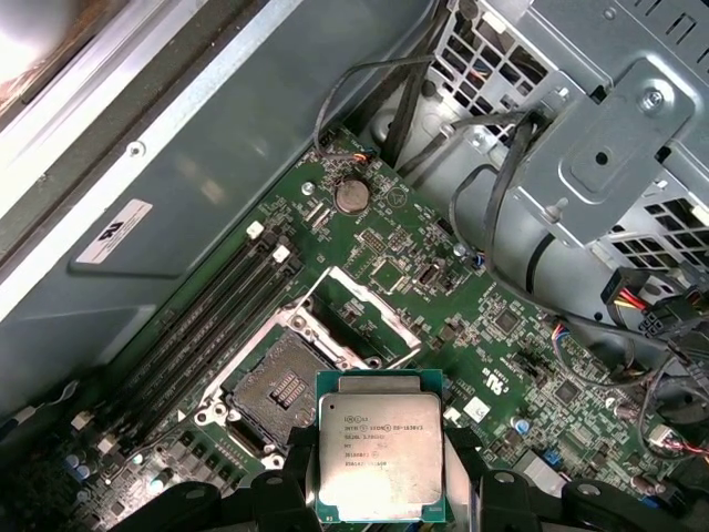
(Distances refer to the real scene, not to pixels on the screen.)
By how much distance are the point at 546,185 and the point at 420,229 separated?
0.304 ft

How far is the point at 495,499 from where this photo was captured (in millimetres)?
97

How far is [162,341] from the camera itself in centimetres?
26.5

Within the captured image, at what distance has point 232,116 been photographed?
164 millimetres

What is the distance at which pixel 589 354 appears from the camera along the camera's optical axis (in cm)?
27.3

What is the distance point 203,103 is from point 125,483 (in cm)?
24.4

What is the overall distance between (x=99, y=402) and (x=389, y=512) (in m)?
0.200

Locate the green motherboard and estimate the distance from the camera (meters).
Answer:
(487, 321), 0.272 meters

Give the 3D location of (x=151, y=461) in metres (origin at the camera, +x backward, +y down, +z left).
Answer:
(-0.263, 0.115, 0.123)

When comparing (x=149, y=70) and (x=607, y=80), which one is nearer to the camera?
(x=149, y=70)

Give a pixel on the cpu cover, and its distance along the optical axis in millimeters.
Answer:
(372, 305), 270 millimeters

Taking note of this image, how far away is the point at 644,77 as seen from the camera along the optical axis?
0.189m

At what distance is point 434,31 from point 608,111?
0.360ft

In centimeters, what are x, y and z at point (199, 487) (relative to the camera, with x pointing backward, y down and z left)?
(-10.3, 5.1, 3.7)

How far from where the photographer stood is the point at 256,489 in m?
0.102

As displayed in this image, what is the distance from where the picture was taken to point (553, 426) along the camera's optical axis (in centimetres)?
27.2

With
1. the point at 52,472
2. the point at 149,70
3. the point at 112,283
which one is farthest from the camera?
the point at 52,472

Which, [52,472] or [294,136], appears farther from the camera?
[52,472]

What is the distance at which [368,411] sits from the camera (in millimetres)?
149
